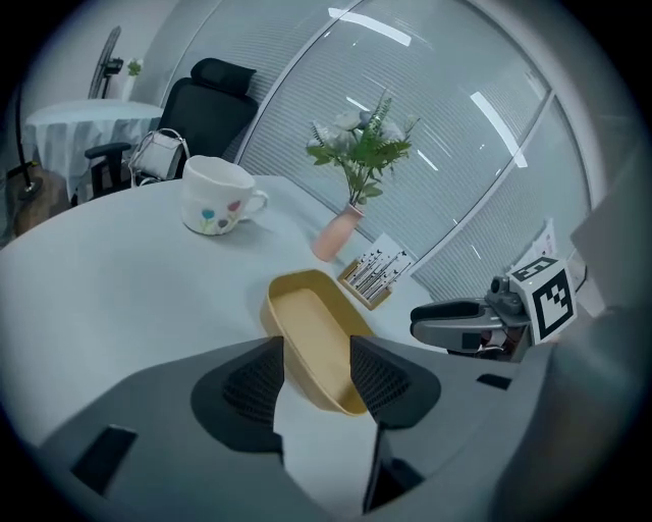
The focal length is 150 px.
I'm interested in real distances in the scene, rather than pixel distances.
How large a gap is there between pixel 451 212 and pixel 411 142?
373 mm

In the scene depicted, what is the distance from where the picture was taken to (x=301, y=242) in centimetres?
34.1

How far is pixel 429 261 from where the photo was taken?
28.31 inches

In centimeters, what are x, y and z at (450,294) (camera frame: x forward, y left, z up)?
(76.8, -77.0, -20.3)

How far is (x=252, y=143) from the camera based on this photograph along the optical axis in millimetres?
631

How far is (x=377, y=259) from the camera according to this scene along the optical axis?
0.30 metres

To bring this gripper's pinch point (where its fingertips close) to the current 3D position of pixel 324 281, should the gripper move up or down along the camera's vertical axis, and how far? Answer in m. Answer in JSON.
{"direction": "up", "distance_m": 0.022}

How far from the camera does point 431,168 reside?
20.99 inches

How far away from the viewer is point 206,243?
0.18 meters

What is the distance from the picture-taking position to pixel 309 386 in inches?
4.60

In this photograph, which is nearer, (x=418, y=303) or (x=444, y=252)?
(x=418, y=303)

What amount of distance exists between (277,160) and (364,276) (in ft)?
2.30

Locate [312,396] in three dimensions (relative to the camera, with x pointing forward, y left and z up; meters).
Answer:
(0.120, 0.011, -0.131)

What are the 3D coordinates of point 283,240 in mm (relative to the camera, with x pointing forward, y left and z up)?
(306, 82, 42)

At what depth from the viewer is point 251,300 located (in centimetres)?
17.3

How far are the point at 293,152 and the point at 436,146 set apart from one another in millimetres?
643

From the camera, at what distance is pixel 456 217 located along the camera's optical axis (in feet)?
1.94

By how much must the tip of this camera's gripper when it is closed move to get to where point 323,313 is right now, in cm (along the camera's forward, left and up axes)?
(11.2, 0.9, -2.5)

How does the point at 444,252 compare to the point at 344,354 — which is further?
the point at 444,252

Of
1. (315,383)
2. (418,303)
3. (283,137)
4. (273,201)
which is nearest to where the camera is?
(315,383)

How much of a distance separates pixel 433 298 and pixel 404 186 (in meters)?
0.67

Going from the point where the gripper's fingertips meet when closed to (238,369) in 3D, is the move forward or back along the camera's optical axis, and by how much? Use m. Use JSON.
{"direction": "back", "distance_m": 0.054}

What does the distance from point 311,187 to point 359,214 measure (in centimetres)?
49.5

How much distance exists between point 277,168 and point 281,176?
69 millimetres

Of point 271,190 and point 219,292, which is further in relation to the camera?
point 271,190

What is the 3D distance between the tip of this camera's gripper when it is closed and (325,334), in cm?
10.0

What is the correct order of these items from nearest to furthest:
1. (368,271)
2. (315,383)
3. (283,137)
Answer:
(315,383)
(368,271)
(283,137)
